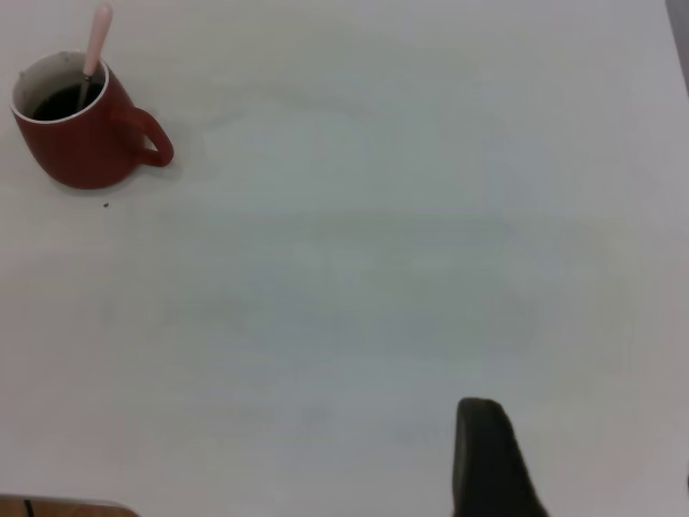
Can you tell if point (321, 331) is more than 30 centimeters away from the camera? yes
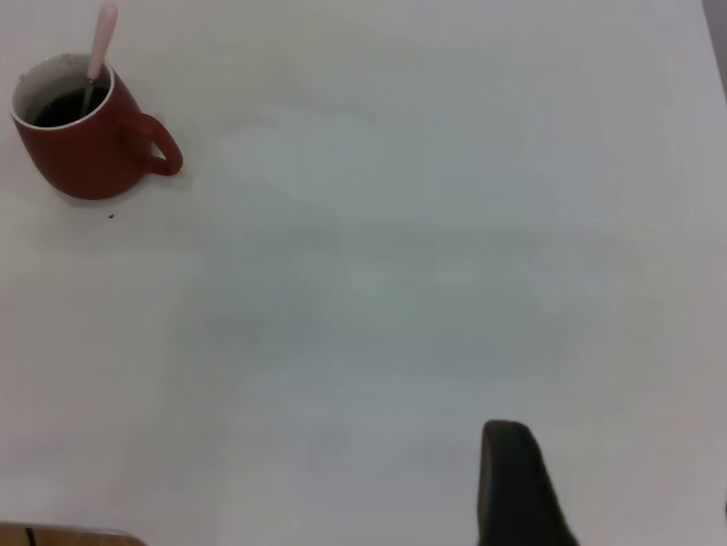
Can you tell if point (353, 339) is more than 100 centimeters away from the camera? no
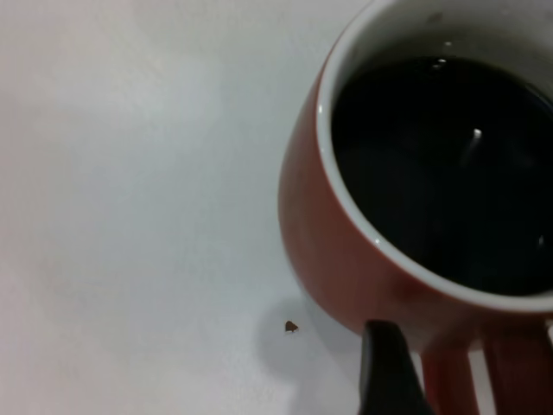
Can you tell if point (135, 167) is more than 10 centimeters away from the camera? yes
